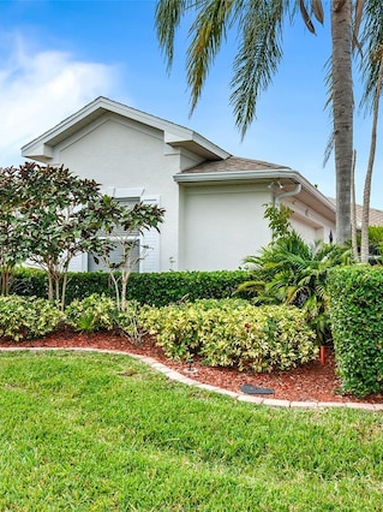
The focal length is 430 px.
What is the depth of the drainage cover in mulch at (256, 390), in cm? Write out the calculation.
Endpoints: (240, 387), (273, 393)
True size ≈ 37.4 cm
Size in the image = √((273 − 240)² + (393 − 387)²) = 34 px
Depth = focal length × true size ÷ size in the image = 430 × 37.4 ÷ 34 = 473.0 cm
